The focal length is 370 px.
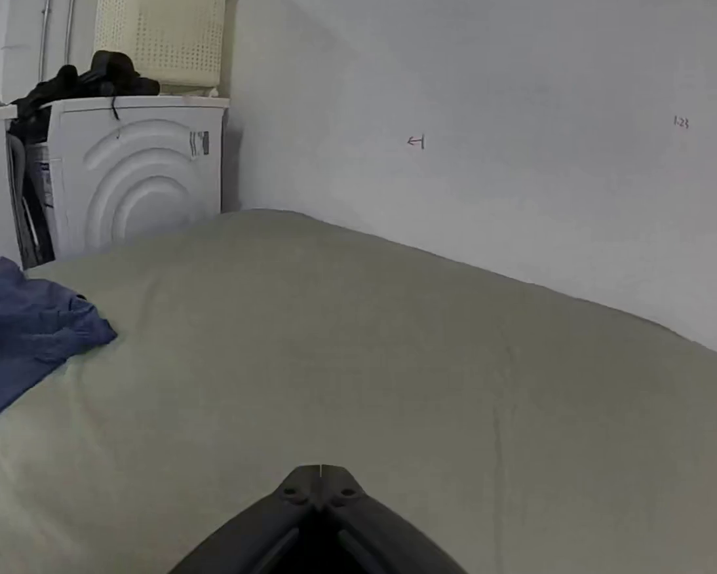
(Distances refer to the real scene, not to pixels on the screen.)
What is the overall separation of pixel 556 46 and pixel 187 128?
38.47 inches

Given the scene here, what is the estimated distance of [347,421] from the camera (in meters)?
0.33

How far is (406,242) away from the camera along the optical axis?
101.1cm

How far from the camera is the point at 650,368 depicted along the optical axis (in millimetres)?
500

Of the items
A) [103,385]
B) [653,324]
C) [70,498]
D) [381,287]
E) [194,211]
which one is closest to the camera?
[70,498]

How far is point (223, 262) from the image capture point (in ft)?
2.15

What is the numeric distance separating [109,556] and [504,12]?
112.1 centimetres

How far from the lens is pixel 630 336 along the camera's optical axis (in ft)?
2.01

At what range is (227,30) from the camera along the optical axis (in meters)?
1.07

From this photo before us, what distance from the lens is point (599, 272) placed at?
0.78m

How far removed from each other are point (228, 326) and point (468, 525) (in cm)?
35.6

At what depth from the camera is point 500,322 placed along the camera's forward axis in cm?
58.5

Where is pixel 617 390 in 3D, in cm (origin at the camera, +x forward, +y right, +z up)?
(42.6, 36.1, -13.7)

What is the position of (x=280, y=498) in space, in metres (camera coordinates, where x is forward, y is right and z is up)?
(0.084, -0.019, -0.054)

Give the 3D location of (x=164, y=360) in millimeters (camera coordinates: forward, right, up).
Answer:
(366, -212, -80)

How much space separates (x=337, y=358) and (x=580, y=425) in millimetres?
290

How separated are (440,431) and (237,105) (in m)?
1.23

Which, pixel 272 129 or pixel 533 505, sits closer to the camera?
pixel 533 505

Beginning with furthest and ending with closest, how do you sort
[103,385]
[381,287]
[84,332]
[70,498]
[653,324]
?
[653,324] > [381,287] > [84,332] > [103,385] > [70,498]

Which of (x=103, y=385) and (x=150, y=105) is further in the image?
(x=150, y=105)

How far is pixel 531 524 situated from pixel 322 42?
3.831 ft

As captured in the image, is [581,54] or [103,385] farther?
[581,54]

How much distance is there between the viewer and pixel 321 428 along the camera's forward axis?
1.030 feet
